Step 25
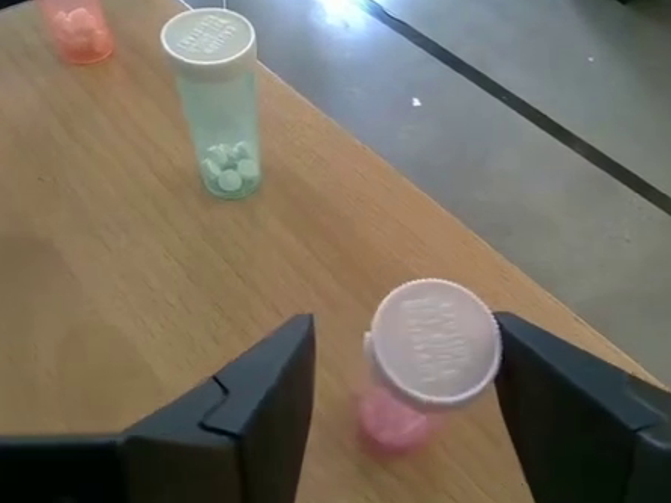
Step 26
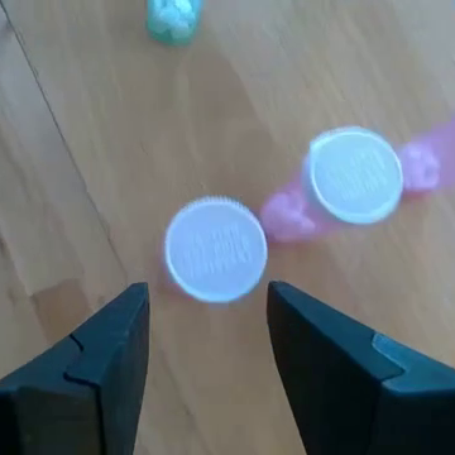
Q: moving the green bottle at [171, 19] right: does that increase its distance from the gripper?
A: No
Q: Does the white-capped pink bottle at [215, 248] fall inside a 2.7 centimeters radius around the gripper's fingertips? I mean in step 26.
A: Yes
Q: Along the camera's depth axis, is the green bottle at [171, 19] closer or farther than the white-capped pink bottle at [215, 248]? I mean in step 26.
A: Farther
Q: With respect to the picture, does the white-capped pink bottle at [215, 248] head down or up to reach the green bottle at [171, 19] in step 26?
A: Up
